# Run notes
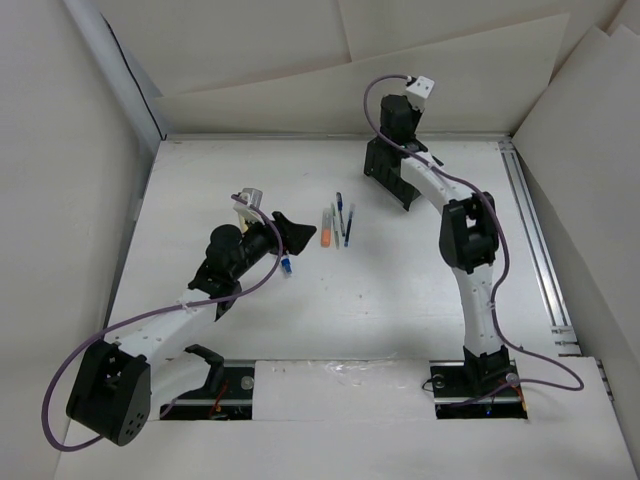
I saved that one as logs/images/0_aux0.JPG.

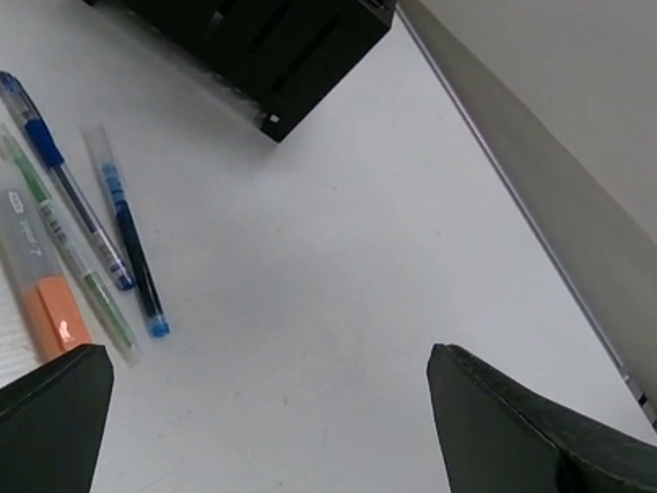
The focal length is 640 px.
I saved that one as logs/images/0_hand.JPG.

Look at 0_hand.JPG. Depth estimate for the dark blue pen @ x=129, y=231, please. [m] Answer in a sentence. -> The dark blue pen @ x=129, y=231 sits about 0.366 m away.
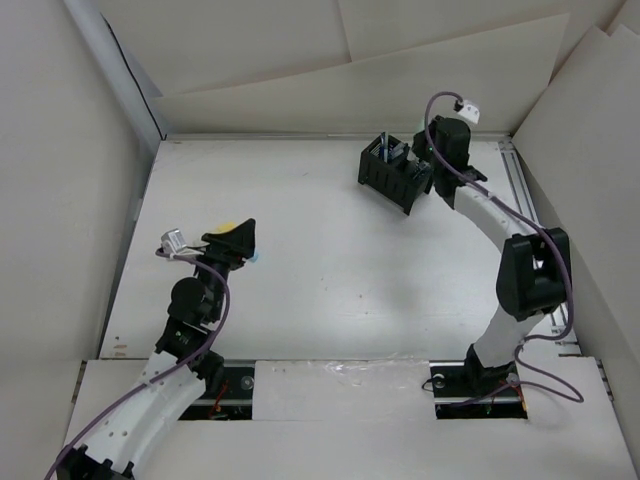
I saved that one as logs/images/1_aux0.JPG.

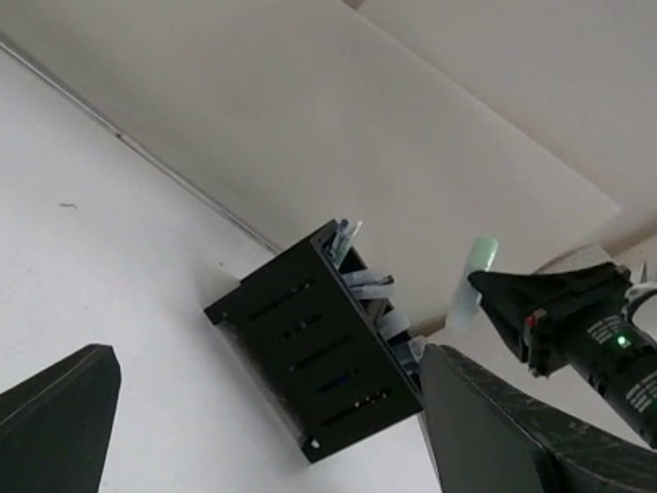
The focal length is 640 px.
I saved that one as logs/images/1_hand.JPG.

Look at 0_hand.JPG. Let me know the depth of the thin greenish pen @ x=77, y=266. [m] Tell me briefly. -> Close to 0.338 m.
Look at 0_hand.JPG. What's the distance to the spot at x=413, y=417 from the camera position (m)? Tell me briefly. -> 0.450 m, roughly.
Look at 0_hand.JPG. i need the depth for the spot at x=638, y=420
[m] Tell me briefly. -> Roughly 0.670 m.
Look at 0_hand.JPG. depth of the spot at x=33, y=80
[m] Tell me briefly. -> Roughly 0.385 m from the viewpoint.
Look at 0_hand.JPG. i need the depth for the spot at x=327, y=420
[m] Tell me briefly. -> 0.398 m or so.
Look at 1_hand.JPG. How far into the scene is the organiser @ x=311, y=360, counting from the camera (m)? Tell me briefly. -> 0.586 m or so.
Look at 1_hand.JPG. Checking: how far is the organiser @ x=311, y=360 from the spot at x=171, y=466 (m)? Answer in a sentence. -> The distance is about 0.177 m.
